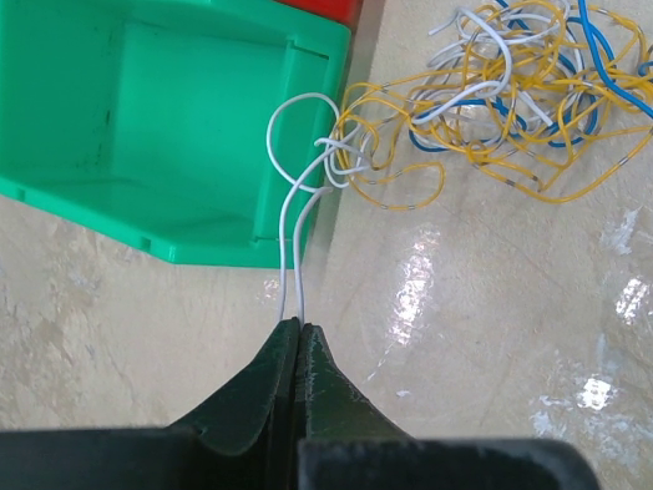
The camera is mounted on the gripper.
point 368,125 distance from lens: 10 in.
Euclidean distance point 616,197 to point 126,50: 12 in.
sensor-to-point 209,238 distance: 9 in.
